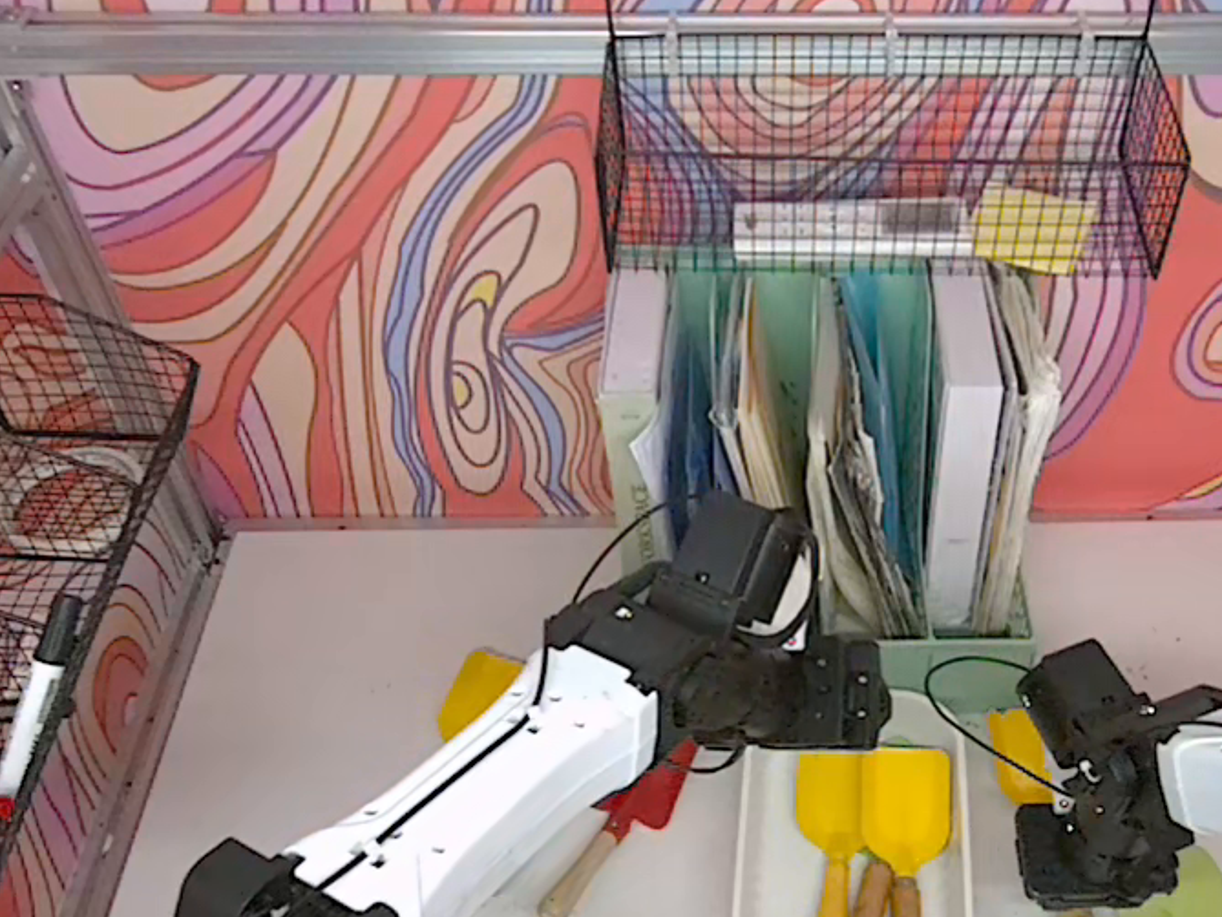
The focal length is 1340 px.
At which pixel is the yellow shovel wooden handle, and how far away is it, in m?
(908, 914), 0.958 m
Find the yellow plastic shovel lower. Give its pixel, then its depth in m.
(1020, 768), 0.827 m
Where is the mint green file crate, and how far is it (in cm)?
(881, 400), 98.1 cm
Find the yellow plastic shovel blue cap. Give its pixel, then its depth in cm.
(481, 682), 109.1 cm
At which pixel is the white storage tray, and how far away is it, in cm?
(773, 866), 100.1 cm
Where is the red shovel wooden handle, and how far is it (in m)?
(654, 802), 1.031 m
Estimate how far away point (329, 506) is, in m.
1.259
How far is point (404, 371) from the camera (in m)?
1.147
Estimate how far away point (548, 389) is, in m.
1.159
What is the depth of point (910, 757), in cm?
102.7
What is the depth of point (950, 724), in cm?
85.4
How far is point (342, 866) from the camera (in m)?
0.505
